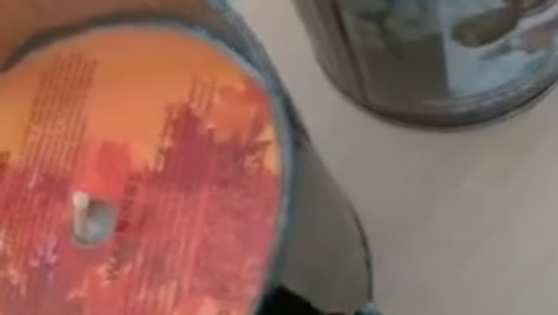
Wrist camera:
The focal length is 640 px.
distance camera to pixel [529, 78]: 14.5 centimeters
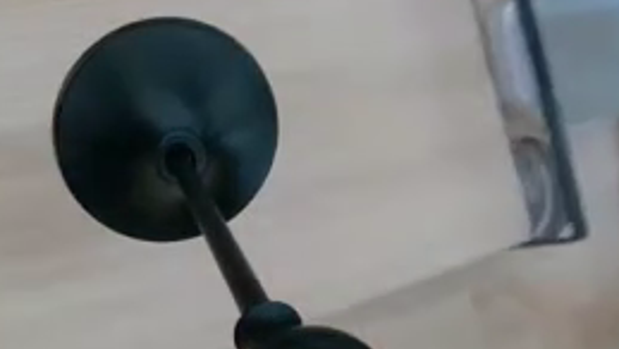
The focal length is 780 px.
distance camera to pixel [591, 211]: 73.1 centimeters
